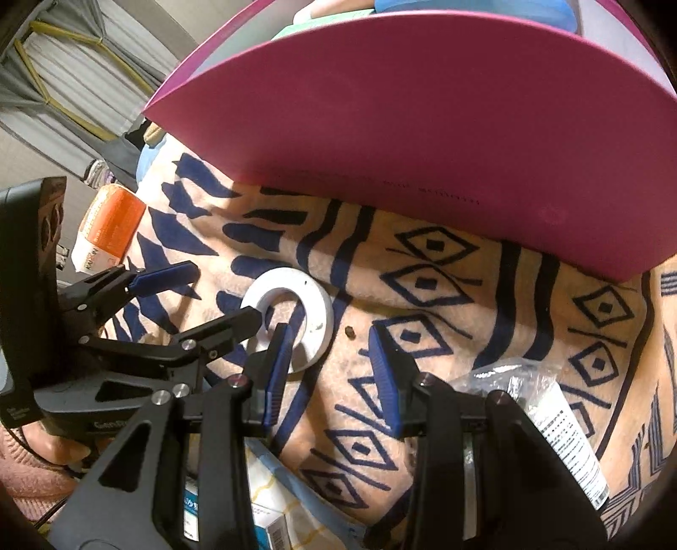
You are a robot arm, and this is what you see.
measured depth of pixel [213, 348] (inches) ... 4.5
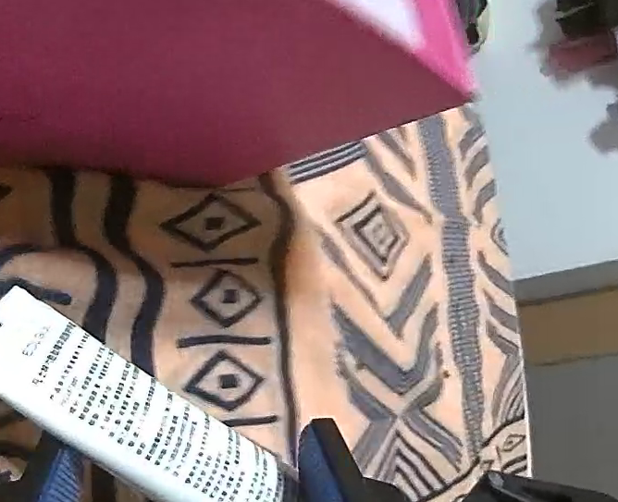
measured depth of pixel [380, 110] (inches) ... 6.4
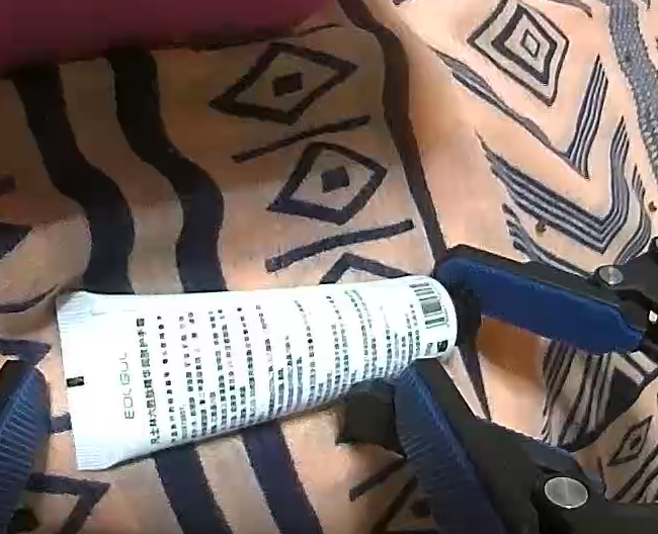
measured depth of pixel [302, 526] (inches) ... 5.8
